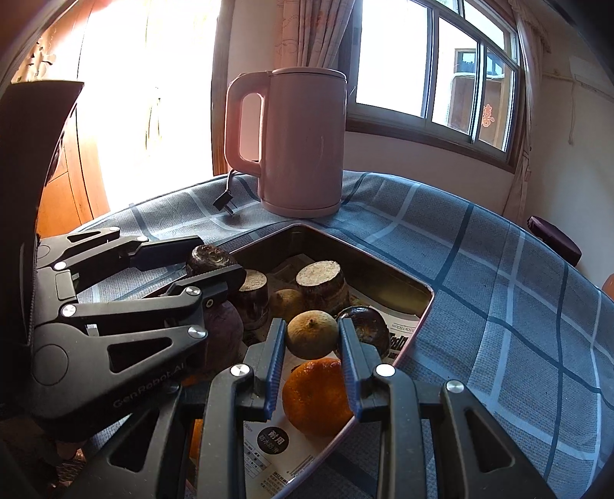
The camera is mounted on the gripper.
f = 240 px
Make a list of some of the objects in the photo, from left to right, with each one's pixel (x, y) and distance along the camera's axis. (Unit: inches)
1. dark brown water chestnut: [203, 259]; 5.7 in
2. black power plug: [222, 202]; 13.0 in
3. pink electric kettle: [298, 171]; 12.6 in
4. cut sugarcane piece: [323, 286]; 6.8 in
5. dark brown water chestnut: [371, 328]; 6.1 in
6. metal baking tray: [398, 291]; 7.5 in

